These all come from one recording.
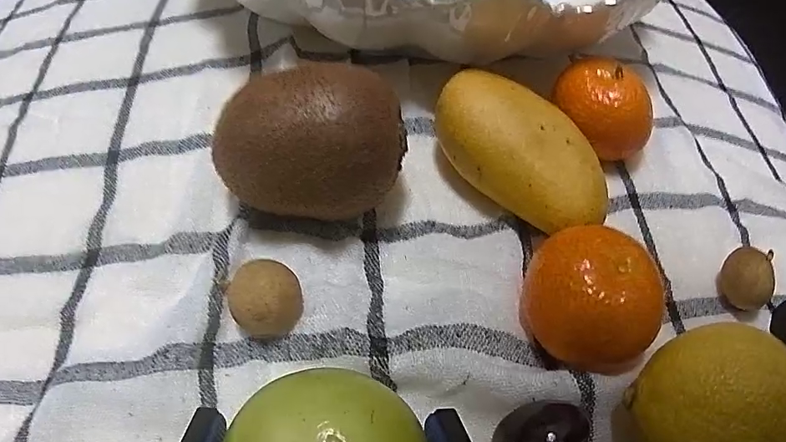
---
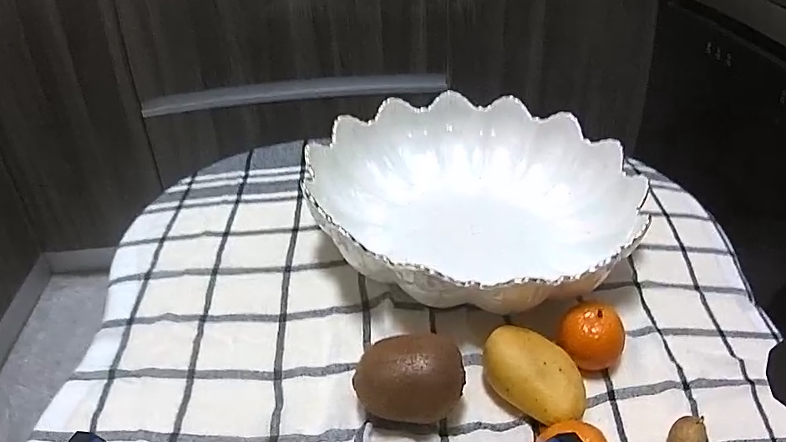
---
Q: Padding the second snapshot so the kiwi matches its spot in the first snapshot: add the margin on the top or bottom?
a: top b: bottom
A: b
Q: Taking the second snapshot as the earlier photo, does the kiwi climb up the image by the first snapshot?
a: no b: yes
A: b
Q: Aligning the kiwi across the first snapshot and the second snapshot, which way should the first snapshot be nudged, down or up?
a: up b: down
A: b
